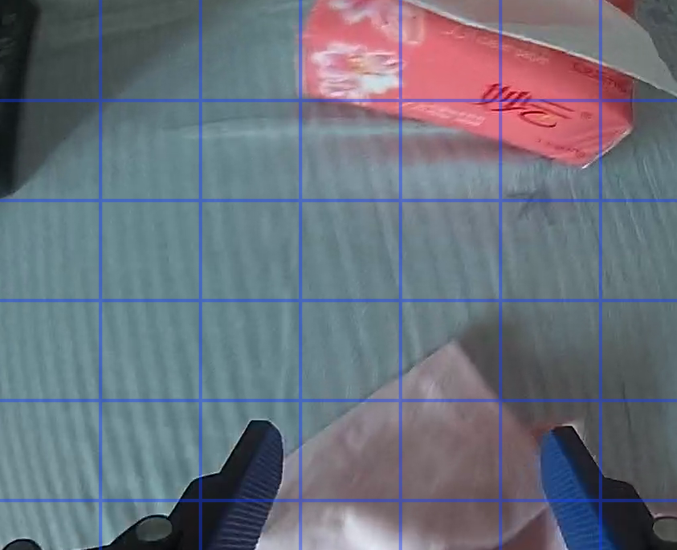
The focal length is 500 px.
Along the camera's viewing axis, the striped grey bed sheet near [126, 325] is 0.154 m out.
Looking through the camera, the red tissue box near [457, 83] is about 0.147 m away.
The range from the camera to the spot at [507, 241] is 0.163 m.
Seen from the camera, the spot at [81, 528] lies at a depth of 0.139 m.
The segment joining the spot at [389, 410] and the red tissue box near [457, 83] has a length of 0.107 m.
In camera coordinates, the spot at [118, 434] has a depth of 0.147 m.
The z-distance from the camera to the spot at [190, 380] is 0.151 m.
